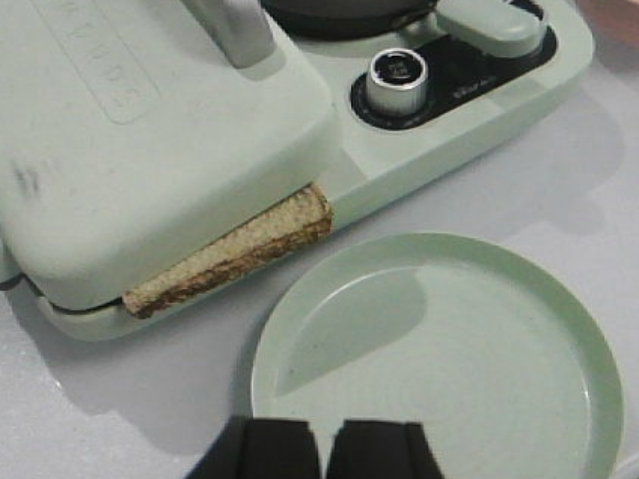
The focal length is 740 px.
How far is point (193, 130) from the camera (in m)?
0.34
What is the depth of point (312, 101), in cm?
33.7
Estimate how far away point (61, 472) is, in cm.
37.1
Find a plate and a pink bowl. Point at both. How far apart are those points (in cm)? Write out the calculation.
Plate: at (442, 333), depth ~ 40.0 cm
Pink bowl: at (626, 18), depth ~ 47.4 cm
Offset across the image ~ 23.6 cm
Depth offset = 47.4 - 40.0 = 7.4 cm
Distance = sqrt(offset across the image**2 + depth offset**2) = sqrt(23.6**2 + 7.4**2) = 24.7 cm
